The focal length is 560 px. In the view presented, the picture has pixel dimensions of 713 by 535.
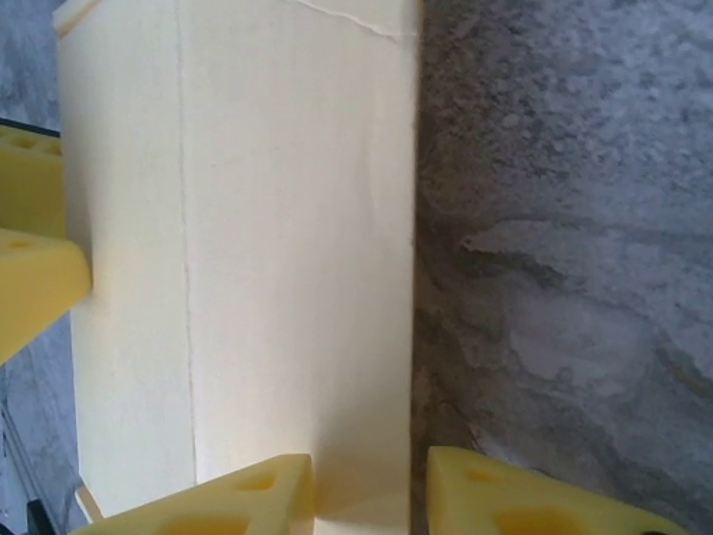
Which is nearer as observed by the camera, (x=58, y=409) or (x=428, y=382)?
(x=428, y=382)

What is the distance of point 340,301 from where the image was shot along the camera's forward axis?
0.089 meters

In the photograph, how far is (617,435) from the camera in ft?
0.281

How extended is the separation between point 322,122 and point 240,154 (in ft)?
0.062

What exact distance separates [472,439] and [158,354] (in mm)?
72

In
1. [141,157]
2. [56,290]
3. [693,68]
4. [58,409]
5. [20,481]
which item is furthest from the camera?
[20,481]

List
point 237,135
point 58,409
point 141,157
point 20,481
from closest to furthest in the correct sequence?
point 237,135
point 141,157
point 58,409
point 20,481

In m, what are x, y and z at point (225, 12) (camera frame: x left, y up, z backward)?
(0.022, 0.044, -0.096)

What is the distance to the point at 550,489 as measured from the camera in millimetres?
74

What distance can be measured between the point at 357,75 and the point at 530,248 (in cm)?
4.1

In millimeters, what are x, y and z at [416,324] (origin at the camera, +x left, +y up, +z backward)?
(-13, -12, -118)

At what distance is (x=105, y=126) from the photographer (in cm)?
14.0

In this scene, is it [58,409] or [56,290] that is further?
[58,409]

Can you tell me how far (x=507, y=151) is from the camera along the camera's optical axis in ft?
0.318

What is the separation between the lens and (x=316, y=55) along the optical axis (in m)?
0.085

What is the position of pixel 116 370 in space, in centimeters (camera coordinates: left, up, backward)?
(6.5, -2.8, -15.1)

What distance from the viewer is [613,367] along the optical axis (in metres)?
0.085

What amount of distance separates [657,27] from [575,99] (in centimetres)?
1.4

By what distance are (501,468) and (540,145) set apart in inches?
2.02

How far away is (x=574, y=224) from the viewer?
0.289ft

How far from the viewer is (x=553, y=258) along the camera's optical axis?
0.301 feet

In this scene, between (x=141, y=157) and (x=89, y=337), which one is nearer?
(x=141, y=157)

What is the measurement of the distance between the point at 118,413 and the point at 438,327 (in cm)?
9.5
